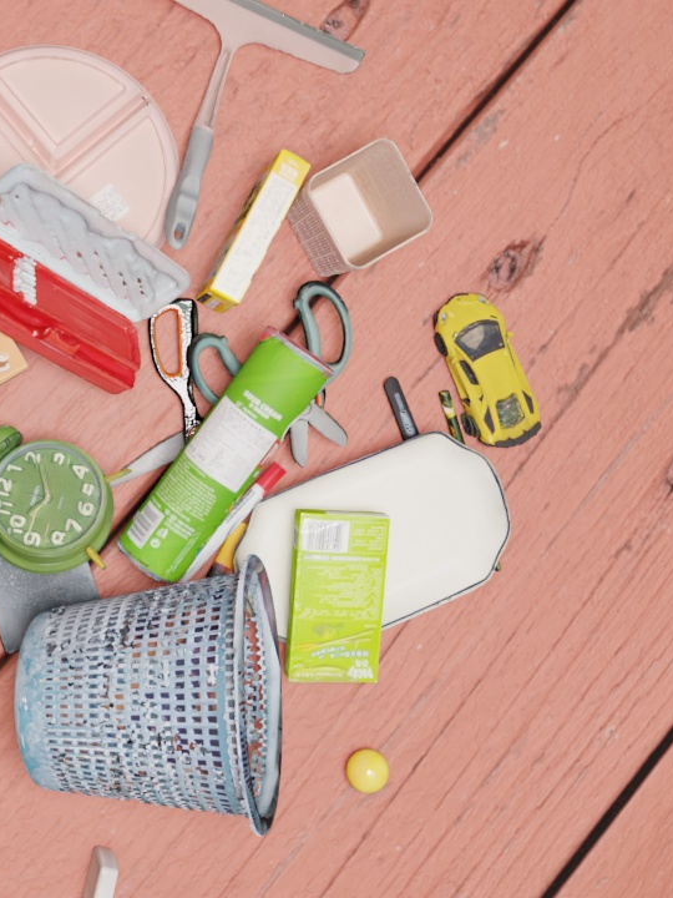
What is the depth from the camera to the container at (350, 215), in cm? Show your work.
Edge pixels: (299, 242), (414, 179)
Physical span parallel to the image plane: about 11.7 cm
Span in the image = sqrt((414 - 299)^2 + (242 - 179)^2) = 131 px
Focal length: about 1140 px
Depth = focal length * physical span / span in the image = 1140 * 11.7 / 131 = 101.8 cm
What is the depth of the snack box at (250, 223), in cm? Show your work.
Edge pixels: (295, 153), (212, 310)
Physical span parallel to the image plane: about 15.8 cm
Span in the image = sqrt((295 - 212)^2 + (310 - 153)^2) = 178 px
Depth = focal length * physical span / span in the image = 1140 * 15.8 / 178 = 101.2 cm
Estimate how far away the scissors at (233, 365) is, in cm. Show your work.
Edge pixels: (303, 283), (303, 466)
Physical span parallel to the image plane: about 16.6 cm
Span in the image = 466 - 283 = 183 px
Depth = focal length * physical span / span in the image = 1140 * 16.6 / 183 = 103.4 cm
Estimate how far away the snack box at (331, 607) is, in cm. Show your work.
Edge pixels: (343, 511), (330, 683)
Physical span parallel to the image plane: about 15.6 cm
Span in the image = sqrt((343 - 330)^2 + (683 - 511)^2) = 172 px
Depth = focal length * physical span / span in the image = 1140 * 15.6 / 172 = 103.4 cm
